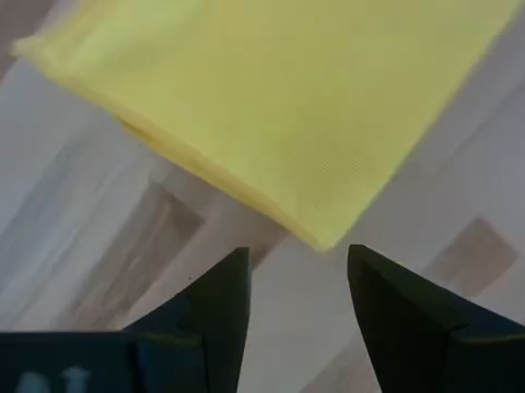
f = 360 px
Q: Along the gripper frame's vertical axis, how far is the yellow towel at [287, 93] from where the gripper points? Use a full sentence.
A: For the arm to point straight at the yellow towel, its up/down shift in the gripper's own frame is 1.7 inches up.
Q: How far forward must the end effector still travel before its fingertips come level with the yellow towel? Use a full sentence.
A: Along where the gripper points, the separation between its tips and the yellow towel is 4.3 inches.
